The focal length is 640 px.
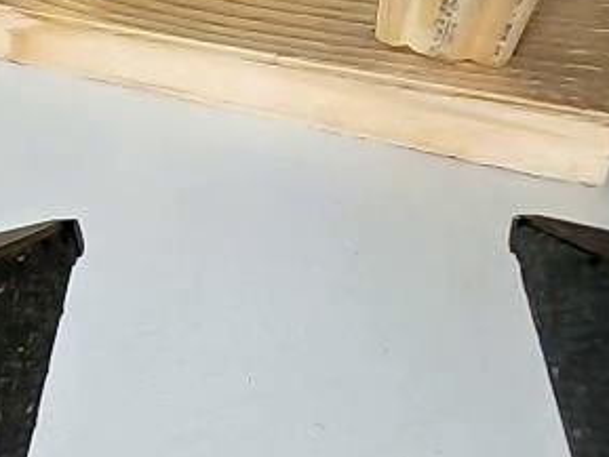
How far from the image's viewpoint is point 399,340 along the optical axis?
16.4 cm

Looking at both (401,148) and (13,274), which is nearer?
(13,274)

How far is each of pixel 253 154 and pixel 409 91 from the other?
0.053 meters

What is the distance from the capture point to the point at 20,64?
0.775ft

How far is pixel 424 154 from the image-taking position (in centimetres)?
18.9

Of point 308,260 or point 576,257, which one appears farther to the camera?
point 308,260

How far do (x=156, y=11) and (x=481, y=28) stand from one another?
4.11 inches

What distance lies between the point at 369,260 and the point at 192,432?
64 millimetres

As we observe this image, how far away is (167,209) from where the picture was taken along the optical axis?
0.196 metres

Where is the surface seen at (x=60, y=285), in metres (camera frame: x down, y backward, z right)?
(0.008, -0.094, -0.037)

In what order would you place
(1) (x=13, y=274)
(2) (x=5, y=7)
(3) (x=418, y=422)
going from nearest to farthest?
(1) (x=13, y=274), (3) (x=418, y=422), (2) (x=5, y=7)

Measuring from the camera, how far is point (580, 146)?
0.166 meters

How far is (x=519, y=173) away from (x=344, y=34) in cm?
6.4

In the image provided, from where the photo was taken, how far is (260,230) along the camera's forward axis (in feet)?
0.614

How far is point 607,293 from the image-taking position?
75mm

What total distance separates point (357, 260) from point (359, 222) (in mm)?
12

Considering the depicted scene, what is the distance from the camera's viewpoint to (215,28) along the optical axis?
196mm

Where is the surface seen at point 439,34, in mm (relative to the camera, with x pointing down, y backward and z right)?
(-51, -165, 35)

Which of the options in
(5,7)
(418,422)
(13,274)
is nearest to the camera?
(13,274)

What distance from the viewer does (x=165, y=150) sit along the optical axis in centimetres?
20.7

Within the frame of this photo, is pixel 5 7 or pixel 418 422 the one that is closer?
pixel 418 422

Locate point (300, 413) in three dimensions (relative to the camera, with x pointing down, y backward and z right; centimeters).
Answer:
(4.5, -15.8, -0.1)

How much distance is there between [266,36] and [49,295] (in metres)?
0.124
